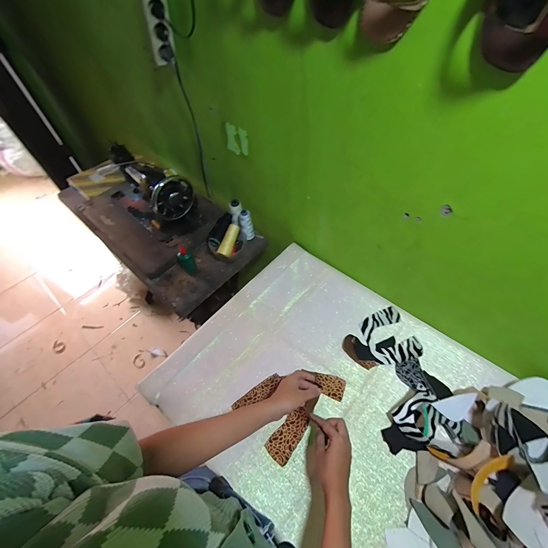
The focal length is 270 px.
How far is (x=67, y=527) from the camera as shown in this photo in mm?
179

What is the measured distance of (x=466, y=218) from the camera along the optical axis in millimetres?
501

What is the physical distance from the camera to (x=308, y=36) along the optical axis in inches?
18.63

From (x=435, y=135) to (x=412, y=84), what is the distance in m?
0.088

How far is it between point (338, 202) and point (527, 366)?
56.8 centimetres

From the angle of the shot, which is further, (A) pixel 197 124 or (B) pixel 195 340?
(A) pixel 197 124

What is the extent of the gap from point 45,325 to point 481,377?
2.015 m

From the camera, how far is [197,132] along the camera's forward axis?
854 mm

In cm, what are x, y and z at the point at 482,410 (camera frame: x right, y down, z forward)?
(45.5, 29.7, 59.5)

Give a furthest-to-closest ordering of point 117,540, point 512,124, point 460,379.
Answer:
1. point 460,379
2. point 512,124
3. point 117,540

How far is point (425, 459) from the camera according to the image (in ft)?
1.822

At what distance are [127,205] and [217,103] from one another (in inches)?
21.08

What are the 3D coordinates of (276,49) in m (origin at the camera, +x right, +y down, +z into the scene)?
(0.005, -0.453, 0.550)

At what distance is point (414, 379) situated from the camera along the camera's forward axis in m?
0.659

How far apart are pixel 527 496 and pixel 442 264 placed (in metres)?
0.429

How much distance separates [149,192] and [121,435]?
0.681 m

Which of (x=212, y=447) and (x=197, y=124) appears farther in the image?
(x=197, y=124)

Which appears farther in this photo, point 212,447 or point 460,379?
point 460,379

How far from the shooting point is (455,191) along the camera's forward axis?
18.92 inches

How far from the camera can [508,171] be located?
0.414m

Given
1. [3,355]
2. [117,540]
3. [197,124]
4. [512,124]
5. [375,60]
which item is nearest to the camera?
[117,540]

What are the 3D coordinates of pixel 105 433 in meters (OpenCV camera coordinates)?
(-0.191, 0.180, 0.308)

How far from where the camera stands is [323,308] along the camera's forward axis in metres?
0.786
